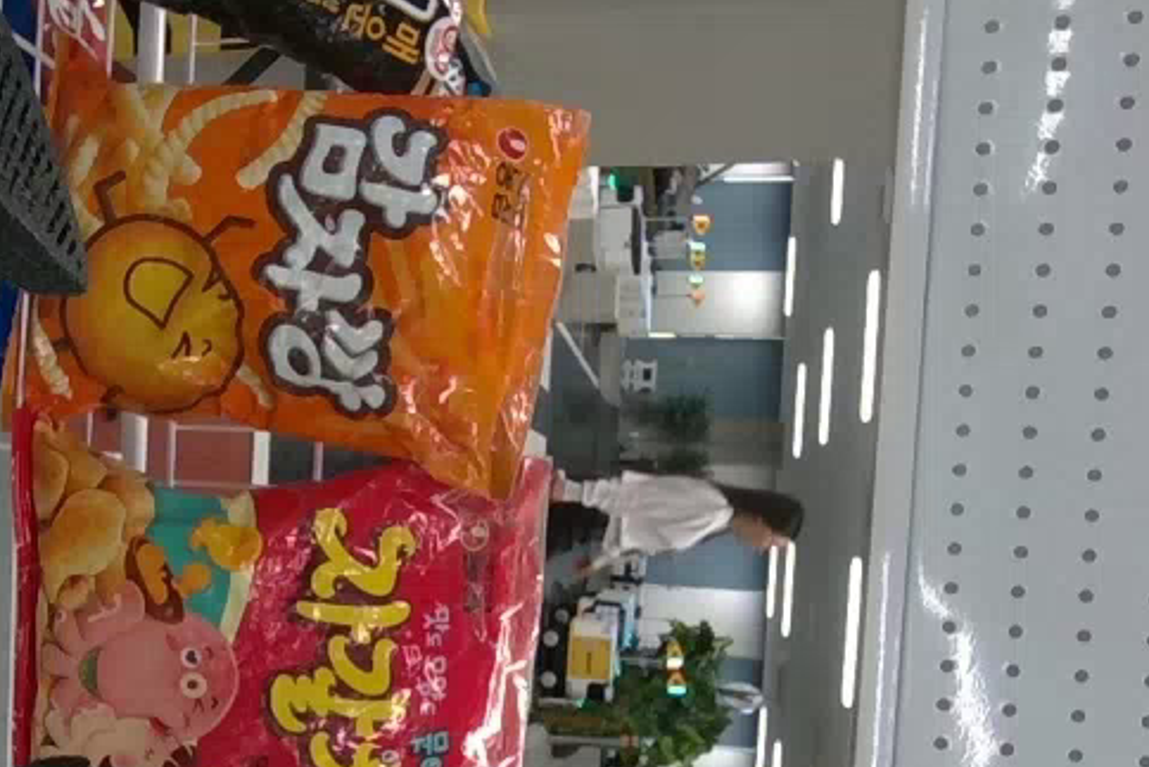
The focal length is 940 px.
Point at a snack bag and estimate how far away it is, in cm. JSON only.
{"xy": [302, 656], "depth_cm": 36.3}
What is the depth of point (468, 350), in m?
0.37
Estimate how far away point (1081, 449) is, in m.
0.34
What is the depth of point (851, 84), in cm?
178.0
